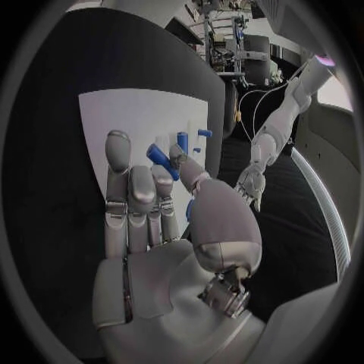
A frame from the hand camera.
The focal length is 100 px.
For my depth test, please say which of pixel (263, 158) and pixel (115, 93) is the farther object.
pixel (263, 158)
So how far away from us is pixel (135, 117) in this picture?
approximately 13.0 centimeters
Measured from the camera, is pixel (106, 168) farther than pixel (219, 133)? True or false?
false
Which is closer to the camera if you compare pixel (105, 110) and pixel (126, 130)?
pixel (105, 110)
